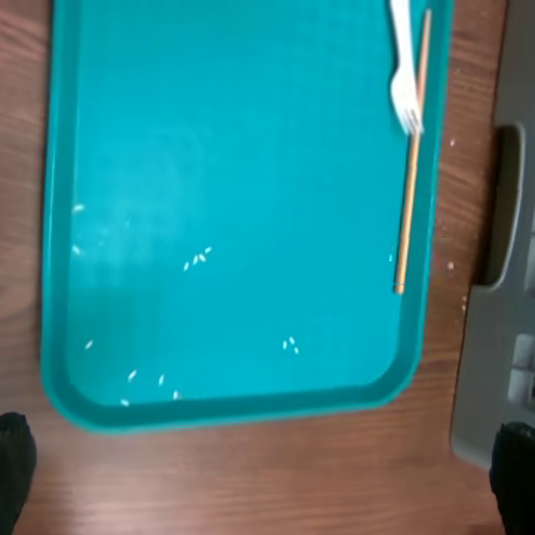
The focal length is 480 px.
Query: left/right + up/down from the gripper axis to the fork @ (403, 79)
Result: 11.3 centimeters right; 3.8 centimeters up
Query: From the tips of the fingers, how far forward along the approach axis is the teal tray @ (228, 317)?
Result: about 23.2 centimeters
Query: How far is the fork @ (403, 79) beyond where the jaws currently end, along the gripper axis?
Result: about 35.1 centimeters
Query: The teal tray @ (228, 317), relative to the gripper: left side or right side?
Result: left
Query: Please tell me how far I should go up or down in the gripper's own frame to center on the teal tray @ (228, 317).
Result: 11.5 centimeters down
